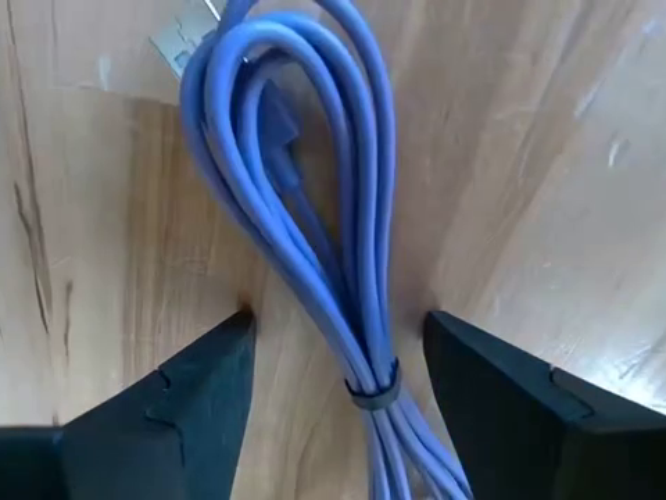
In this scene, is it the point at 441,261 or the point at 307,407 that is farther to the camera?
the point at 307,407

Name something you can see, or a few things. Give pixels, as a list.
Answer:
- blue-violet coiled cable (296, 181)
- blue-violet USB cable (310, 209)

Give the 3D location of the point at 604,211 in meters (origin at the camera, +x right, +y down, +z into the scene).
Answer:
(0.063, -0.009, 0.108)

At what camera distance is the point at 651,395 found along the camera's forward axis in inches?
5.44

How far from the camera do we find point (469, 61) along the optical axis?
90 mm

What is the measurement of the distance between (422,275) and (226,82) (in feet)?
0.215

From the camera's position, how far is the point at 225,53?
2.73 inches

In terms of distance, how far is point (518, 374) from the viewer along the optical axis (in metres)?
0.074

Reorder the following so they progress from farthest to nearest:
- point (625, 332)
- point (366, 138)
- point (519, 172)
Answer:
point (625, 332) > point (519, 172) > point (366, 138)

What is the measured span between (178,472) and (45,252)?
7.1cm

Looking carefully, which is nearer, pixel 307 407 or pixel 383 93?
pixel 383 93

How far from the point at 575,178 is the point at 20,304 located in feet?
0.445

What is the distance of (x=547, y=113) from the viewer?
0.315 feet

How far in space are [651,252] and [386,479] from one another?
0.088 m

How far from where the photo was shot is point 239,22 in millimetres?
74

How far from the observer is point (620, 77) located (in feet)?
0.308

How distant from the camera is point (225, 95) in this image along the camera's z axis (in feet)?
0.235

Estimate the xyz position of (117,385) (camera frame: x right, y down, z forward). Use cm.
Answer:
(-6.1, 3.8, 12.2)
